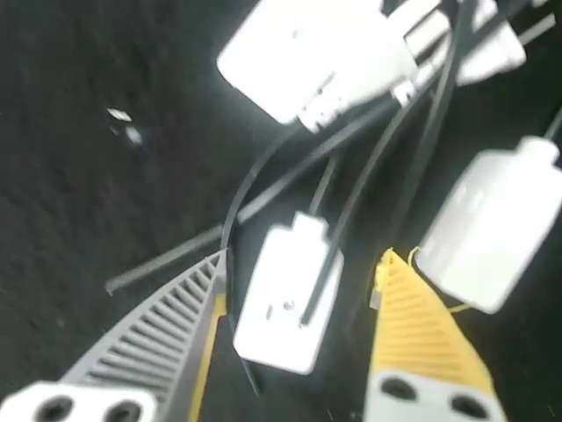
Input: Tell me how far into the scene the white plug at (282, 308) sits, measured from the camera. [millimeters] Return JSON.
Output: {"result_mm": 136}
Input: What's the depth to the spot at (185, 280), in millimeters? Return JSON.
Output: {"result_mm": 110}
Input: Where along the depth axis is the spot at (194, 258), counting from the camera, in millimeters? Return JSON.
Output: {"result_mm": 160}
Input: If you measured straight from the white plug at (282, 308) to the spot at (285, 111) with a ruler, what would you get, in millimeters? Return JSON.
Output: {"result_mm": 65}
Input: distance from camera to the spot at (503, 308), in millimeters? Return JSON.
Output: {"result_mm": 150}
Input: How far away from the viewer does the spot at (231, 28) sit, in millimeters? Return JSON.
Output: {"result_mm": 136}
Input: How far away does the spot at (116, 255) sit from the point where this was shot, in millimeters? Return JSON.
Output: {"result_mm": 162}
